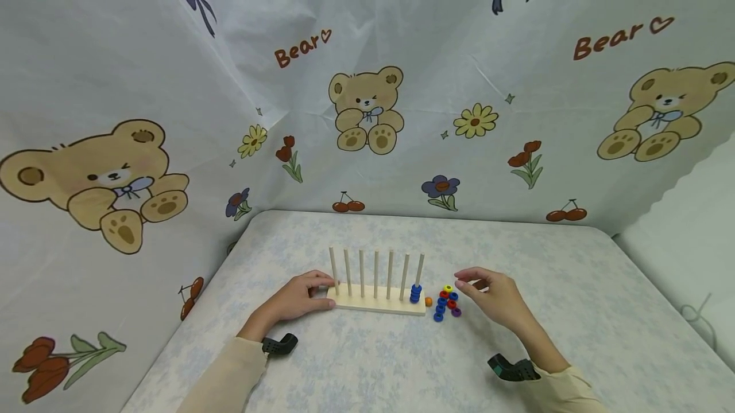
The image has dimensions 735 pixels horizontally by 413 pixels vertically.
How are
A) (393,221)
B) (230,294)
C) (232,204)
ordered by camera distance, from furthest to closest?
1. (393,221)
2. (232,204)
3. (230,294)

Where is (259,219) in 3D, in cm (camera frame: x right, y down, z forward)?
(-31.9, 4.6, 82.1)

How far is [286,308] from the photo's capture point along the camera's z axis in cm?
51.1

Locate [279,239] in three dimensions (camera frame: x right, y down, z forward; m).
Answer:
(-0.236, 0.103, 0.749)

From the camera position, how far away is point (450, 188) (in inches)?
28.41

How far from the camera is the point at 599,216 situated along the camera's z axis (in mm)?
740

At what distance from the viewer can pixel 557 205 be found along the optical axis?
0.742 m

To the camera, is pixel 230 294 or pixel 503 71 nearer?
pixel 503 71

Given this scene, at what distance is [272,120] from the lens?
612 millimetres

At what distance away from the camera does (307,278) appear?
0.573 meters

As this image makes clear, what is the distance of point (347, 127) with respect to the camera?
629 millimetres

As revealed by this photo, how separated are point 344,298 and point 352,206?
32.0 cm

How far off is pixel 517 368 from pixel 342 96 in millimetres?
618

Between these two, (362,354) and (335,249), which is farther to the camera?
(335,249)

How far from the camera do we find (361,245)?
2.361ft

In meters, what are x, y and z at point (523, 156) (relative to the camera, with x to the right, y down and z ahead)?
(0.382, -0.134, 0.647)

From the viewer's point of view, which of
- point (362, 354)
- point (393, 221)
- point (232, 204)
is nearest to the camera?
point (362, 354)

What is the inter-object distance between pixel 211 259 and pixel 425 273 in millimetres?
510

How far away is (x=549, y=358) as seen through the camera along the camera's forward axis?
1.219 feet

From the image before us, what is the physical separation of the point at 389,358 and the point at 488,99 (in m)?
0.585

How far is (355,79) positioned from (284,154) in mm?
304

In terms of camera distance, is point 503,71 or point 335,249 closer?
point 503,71

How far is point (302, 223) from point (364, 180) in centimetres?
23.6
